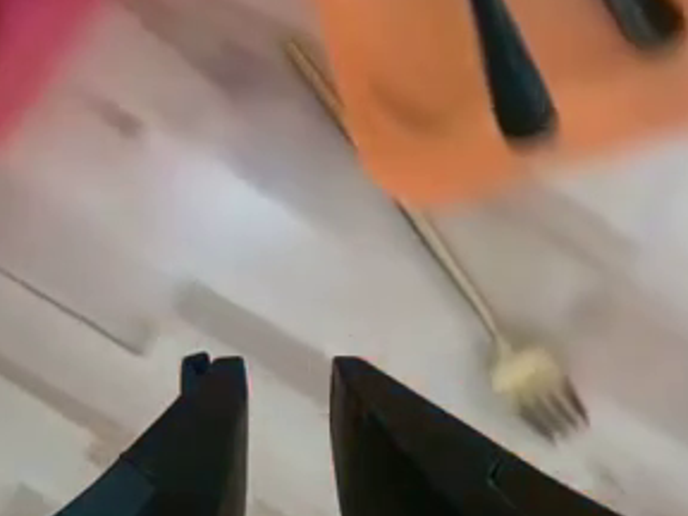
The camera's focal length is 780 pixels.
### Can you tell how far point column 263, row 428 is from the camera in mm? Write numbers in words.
Three hundred twenty-three millimetres.

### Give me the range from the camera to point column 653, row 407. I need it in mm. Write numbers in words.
Three hundred thirteen millimetres.

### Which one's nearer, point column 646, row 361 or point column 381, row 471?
Point column 381, row 471.

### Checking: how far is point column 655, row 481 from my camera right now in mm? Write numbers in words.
Three hundred twenty-one millimetres.

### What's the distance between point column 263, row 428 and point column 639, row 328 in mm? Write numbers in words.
One hundred forty-nine millimetres.

